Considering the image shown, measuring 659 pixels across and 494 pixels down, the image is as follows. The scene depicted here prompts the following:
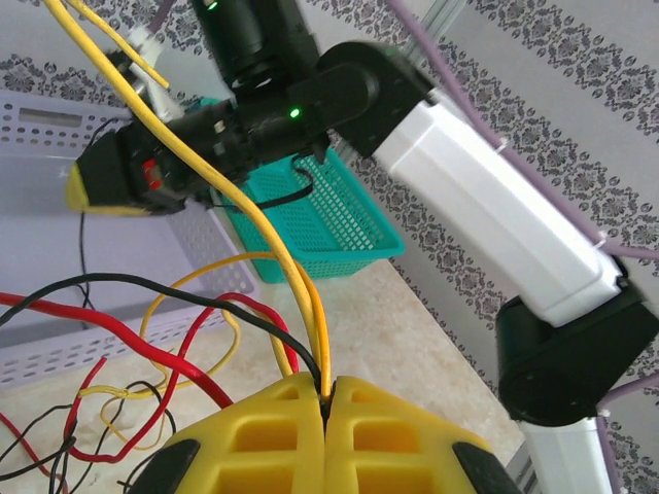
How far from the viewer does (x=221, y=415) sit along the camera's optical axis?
0.073 m

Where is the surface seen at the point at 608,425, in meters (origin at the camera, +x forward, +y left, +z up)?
(0.663, -0.472, -0.290)

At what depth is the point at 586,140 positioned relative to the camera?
653mm

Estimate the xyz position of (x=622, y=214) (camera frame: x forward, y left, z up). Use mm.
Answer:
(629, -471, 56)

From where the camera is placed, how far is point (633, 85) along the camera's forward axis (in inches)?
23.88

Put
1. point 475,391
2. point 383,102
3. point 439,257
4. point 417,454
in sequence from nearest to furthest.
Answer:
point 417,454, point 383,102, point 475,391, point 439,257

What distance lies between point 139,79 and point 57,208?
10.48 inches

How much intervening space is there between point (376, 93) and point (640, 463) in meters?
0.754

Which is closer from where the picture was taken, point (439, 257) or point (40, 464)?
point (40, 464)

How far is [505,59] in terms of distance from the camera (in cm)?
72.5

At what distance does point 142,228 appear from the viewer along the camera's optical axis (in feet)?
1.750

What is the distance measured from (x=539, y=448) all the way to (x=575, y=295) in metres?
0.133

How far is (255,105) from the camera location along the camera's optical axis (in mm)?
280

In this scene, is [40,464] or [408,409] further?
[40,464]

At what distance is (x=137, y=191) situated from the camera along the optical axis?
0.286 m

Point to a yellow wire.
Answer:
(310, 310)

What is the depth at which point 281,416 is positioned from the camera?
7.2 centimetres

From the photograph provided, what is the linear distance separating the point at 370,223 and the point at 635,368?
480mm
